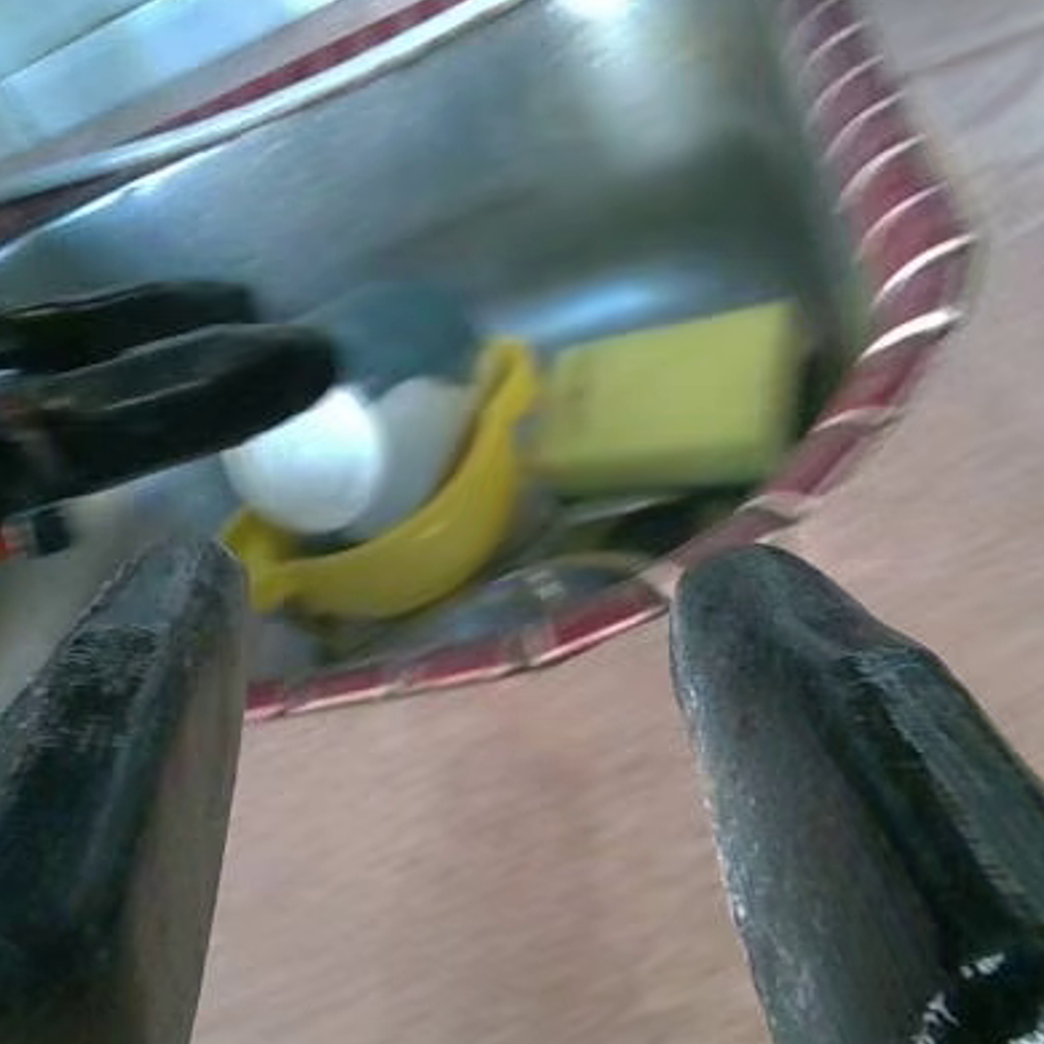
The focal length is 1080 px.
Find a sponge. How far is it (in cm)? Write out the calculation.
Location: (675, 405)
Edge pixels: (536, 430), (800, 386)
Size in the image = sqrt((800 - 536)^2 + (430 - 386)^2) = 268 px
Physical size: about 9.5 cm
Distance = focal length * physical size / size in the image = 1080 * 9.5 / 268 = 38.3 cm
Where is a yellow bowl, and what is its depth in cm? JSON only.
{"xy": [426, 558], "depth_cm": 38.0}
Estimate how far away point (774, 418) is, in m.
0.37
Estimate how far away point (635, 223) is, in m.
0.44
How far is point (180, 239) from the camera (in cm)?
49.3
